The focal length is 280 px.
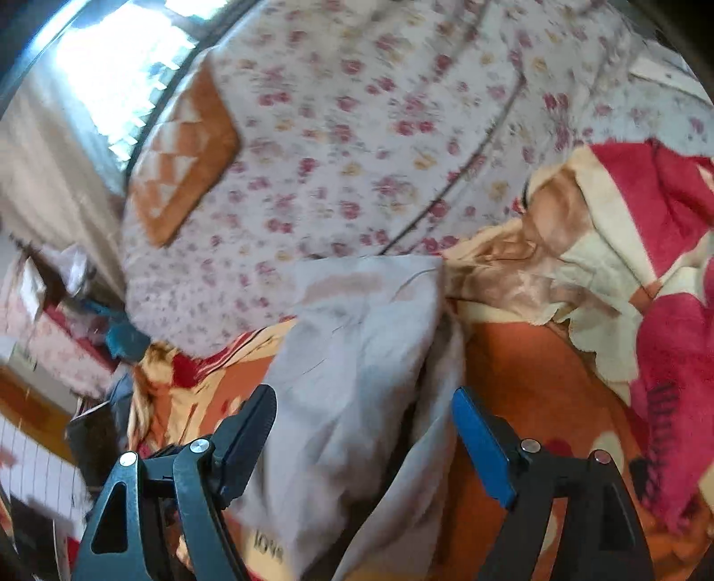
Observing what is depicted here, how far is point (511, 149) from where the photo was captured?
25.1 cm

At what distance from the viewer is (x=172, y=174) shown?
0.419 meters

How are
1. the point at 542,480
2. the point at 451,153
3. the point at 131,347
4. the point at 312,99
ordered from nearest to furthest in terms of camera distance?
the point at 542,480 < the point at 451,153 < the point at 312,99 < the point at 131,347

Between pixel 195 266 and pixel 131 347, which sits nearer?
pixel 195 266

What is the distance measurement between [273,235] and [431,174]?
27.2 cm

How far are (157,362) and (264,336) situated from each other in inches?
18.82

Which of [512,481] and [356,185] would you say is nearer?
[512,481]

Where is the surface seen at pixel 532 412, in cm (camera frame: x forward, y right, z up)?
(16.4, 12.7, -7.1)

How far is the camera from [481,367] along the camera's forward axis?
0.713ft

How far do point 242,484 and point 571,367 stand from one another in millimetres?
221

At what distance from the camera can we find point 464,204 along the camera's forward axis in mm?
309

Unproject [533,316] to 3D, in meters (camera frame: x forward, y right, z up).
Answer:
(0.210, 0.155, -0.001)

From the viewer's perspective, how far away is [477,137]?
26.0 cm

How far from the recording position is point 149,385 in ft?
2.128

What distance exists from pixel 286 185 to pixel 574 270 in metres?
0.415

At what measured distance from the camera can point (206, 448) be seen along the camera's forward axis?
0.221ft

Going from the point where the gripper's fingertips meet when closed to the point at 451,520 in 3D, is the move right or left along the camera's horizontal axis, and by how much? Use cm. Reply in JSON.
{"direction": "right", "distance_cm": 6.4}

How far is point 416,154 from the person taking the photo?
30.4 centimetres

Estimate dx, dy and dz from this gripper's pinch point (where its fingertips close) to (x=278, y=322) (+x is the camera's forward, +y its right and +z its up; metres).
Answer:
(0.388, -0.158, 0.024)

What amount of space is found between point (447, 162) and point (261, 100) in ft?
1.017

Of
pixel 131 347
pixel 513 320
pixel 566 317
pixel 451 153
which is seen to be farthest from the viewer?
pixel 131 347

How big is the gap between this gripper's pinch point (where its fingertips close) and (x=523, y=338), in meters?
0.161

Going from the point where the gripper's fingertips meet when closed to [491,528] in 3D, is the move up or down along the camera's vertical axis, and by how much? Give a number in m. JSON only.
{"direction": "down", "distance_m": 0.105}

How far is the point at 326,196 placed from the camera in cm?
37.7

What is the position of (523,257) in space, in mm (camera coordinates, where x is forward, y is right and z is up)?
(265, 184, 66)

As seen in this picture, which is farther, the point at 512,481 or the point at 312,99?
the point at 312,99

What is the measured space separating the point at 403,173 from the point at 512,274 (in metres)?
0.188
